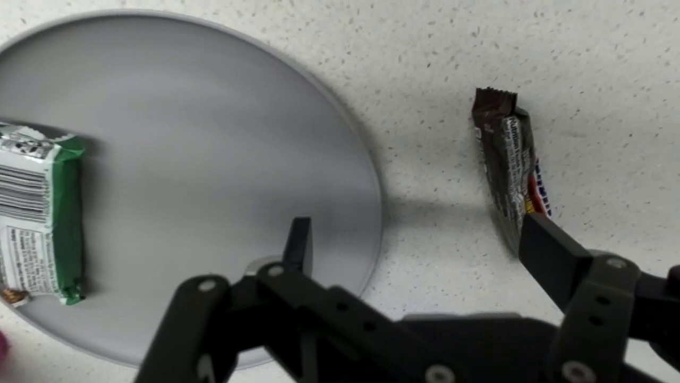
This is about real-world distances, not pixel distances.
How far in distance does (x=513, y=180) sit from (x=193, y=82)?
0.198 metres

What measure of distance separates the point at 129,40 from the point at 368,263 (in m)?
0.202

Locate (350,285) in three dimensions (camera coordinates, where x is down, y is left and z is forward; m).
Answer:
(0.074, -0.005, 0.291)

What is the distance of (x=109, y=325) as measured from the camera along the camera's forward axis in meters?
0.292

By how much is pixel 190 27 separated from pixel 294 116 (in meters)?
0.071

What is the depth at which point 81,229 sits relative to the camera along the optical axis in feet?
0.838

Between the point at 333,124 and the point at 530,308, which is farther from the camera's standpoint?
the point at 530,308

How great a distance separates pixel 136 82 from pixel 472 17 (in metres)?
0.192

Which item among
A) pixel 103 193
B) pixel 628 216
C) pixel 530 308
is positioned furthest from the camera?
pixel 530 308

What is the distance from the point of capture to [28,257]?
0.233 metres

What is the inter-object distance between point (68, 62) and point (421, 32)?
191mm

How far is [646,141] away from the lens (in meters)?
0.264

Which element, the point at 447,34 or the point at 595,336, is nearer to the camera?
the point at 595,336

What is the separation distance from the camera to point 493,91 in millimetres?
225

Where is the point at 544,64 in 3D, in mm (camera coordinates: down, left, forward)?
(-74, -121, 233)

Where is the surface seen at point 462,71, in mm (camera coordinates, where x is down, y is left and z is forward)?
(-69, -71, 231)

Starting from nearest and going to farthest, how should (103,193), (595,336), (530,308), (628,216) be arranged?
1. (595,336)
2. (103,193)
3. (628,216)
4. (530,308)

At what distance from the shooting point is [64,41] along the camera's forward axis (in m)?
0.197

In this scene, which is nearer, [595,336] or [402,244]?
[595,336]

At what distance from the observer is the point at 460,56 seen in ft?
0.745

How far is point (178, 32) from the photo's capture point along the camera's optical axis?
0.205 meters

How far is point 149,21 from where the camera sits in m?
0.200

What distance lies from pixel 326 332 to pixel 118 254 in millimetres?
236
